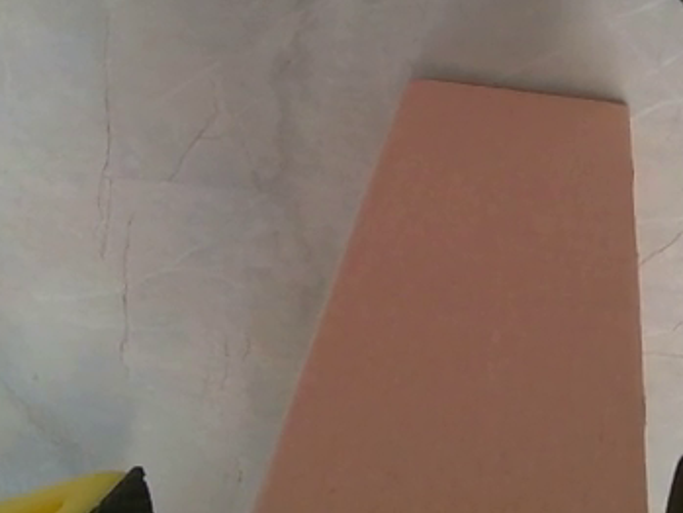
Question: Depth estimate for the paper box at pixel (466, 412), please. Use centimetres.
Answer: 8.6 cm

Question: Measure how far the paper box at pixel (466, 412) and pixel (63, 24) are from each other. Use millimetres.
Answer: 120 mm

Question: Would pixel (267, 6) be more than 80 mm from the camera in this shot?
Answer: Yes

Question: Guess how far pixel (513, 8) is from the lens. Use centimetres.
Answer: 12.6 cm

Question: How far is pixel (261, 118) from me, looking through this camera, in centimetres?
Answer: 15.9 cm

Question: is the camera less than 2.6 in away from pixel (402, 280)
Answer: No

